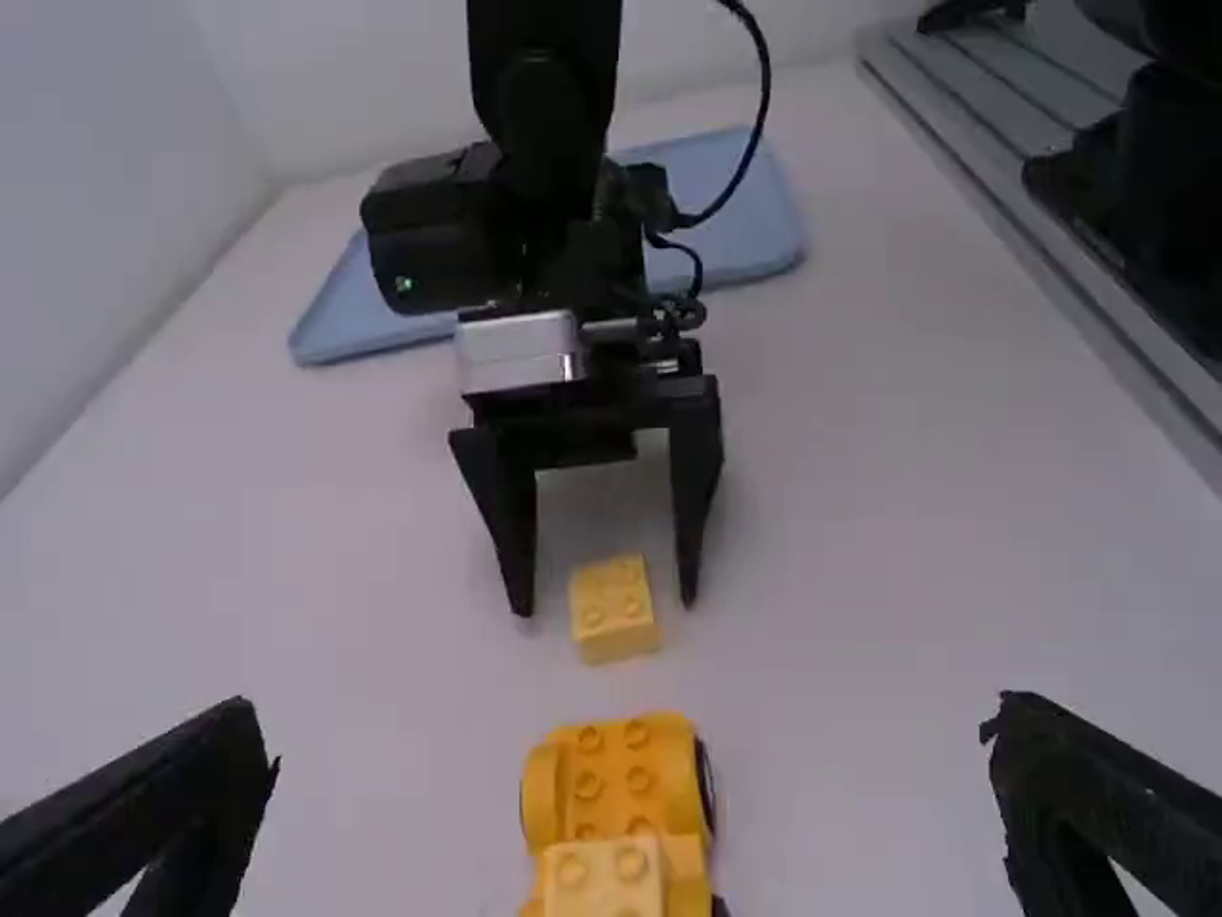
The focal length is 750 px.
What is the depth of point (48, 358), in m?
0.568
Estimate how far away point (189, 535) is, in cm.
42.0
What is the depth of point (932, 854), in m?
0.222
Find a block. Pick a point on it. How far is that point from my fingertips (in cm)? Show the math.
Where the fingertips would meet: at (631, 736), depth ~ 9.5 cm
Block: at (608, 593), depth ~ 29.7 cm
Ahead = object depth - fingertip depth = 29.7 - 9.5 = 20.2 cm
Right of the fingertips ~ -0.8 cm
Down from the fingertips ~ 1.6 cm
Distance = sqrt(ahead**2 + right**2 + down**2) = sqrt(20.2**2 + (-0.8)**2 + 1.6**2) = 20.3 cm
